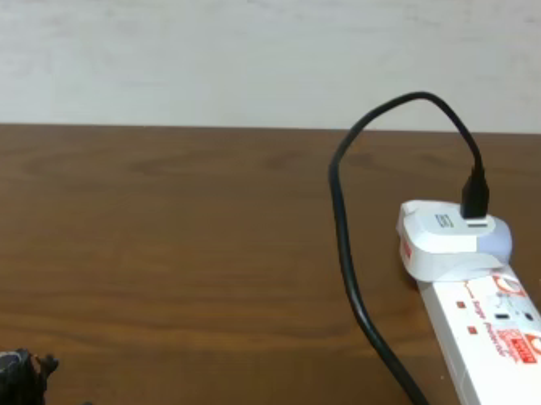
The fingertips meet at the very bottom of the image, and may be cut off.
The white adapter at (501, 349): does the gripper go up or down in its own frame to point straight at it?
down
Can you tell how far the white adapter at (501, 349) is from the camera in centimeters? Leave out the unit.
28.8
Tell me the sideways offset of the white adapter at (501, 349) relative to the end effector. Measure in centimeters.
11.4 to the right
